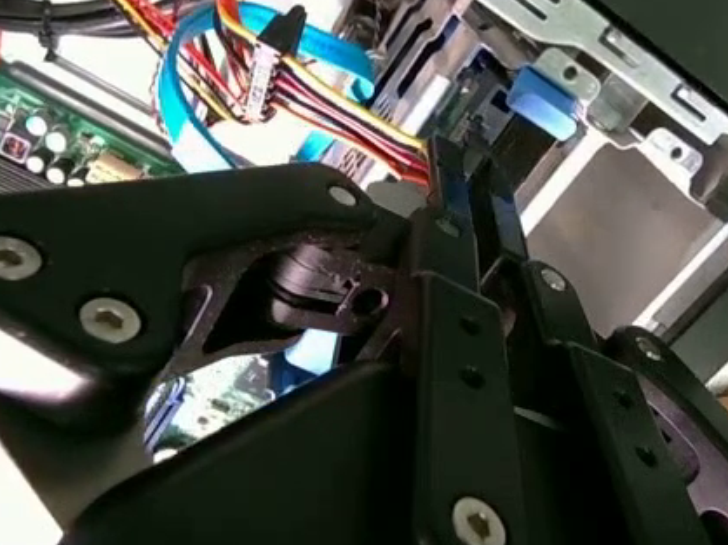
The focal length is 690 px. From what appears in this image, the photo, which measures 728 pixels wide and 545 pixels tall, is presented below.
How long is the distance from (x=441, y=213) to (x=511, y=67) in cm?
5.2

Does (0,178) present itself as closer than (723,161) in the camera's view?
No

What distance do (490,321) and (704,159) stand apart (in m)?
0.102

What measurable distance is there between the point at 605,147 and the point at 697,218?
9.2cm

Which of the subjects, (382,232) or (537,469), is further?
(382,232)

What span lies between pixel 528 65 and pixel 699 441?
0.090m

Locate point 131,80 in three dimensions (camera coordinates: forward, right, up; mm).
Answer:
(302, -101, 84)

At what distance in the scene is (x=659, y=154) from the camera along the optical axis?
16.5 centimetres

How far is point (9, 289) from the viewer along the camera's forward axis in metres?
0.069

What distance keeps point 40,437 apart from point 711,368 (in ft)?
0.548

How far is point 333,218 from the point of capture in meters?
0.107

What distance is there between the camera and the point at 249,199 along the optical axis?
0.329ft

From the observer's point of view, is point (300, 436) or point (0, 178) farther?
point (0, 178)

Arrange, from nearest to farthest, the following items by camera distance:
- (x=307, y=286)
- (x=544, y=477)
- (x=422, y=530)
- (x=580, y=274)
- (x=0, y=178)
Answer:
(x=422, y=530) → (x=544, y=477) → (x=307, y=286) → (x=580, y=274) → (x=0, y=178)

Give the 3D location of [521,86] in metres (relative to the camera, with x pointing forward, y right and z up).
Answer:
(0.153, 0.036, 0.043)

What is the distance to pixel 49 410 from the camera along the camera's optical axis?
7.1 centimetres

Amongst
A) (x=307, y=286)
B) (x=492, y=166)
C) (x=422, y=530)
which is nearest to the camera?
(x=422, y=530)

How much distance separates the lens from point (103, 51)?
29.6 cm

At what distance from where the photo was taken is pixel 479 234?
0.457ft

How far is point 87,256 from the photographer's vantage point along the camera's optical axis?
0.254 feet

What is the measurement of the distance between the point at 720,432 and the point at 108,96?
28.0 cm

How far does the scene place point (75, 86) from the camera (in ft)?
0.991

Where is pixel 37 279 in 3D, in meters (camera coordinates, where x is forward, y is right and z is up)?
(0.072, -0.033, -0.001)
